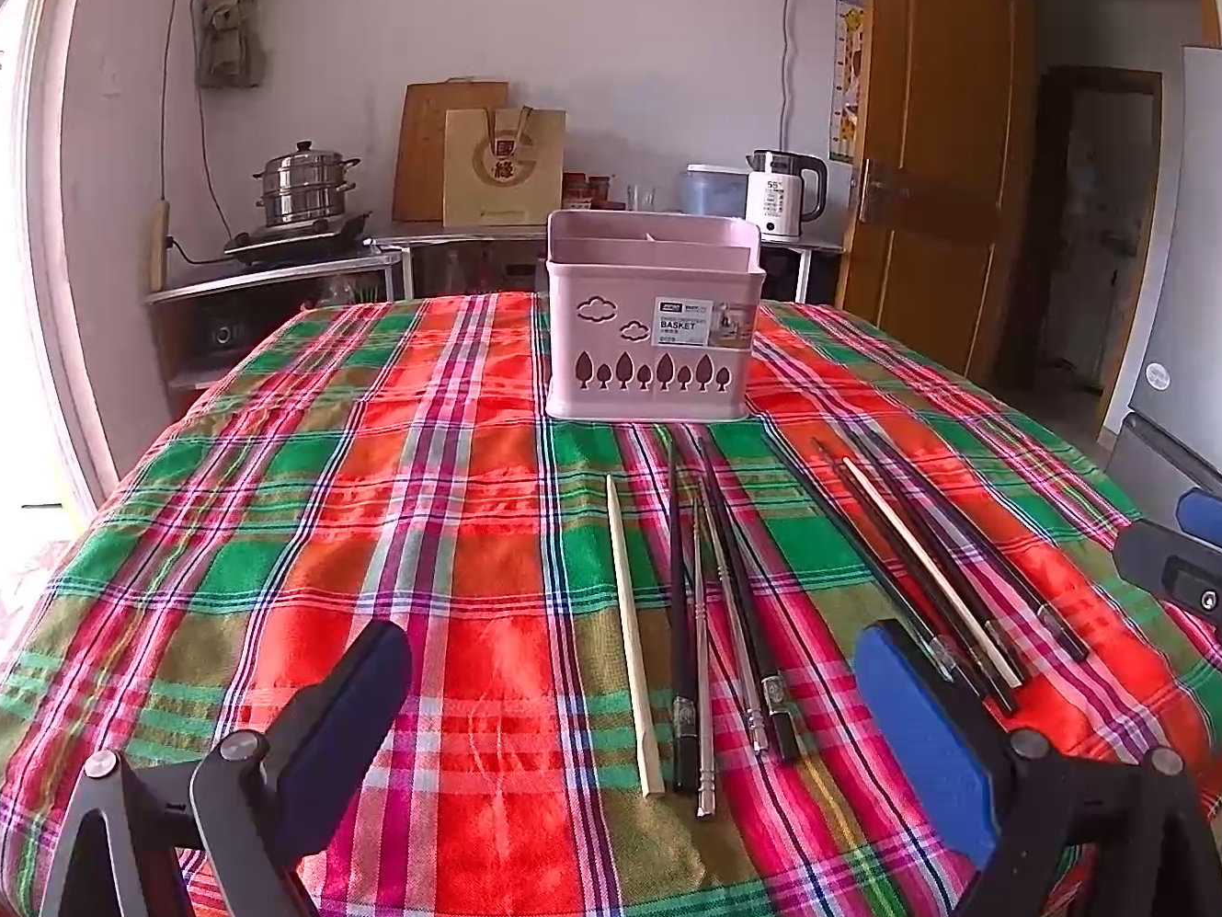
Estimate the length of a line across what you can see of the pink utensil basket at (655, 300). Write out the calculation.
True size ≈ 13.8 cm
Edges: (550, 314), (754, 319)
Apparent size = √((754 − 550)² + (319 − 314)²) = 204 px
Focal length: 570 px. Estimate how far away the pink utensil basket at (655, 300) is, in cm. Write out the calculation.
Distance from the camera = focal length × true size / apparent size = 570 × 13.8 / 204 = 38.6 cm
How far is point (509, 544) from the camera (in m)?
0.271
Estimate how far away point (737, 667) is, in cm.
20.8
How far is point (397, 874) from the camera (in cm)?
12.3
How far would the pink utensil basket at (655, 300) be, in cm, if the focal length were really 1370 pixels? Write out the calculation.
Distance from the camera = focal length × true size / apparent size = 1370 × 13.8 / 204 = 92.7 cm
